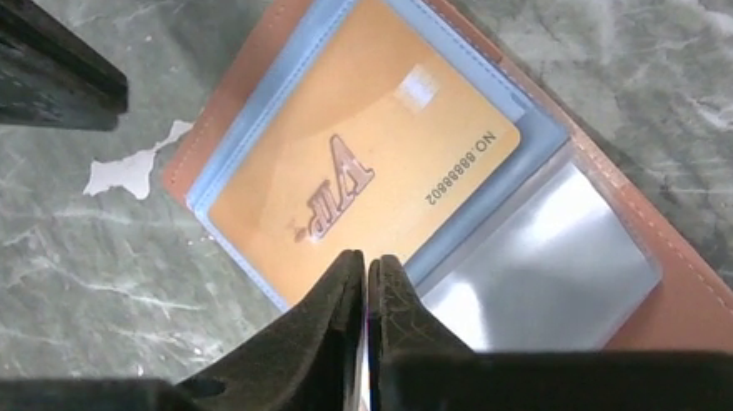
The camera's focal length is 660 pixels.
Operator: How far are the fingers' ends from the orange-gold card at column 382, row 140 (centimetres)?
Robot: approx. 3.4 centimeters
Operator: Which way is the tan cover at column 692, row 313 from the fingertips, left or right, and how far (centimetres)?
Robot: 7.5 centimeters to the right
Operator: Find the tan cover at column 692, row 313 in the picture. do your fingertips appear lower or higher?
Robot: higher
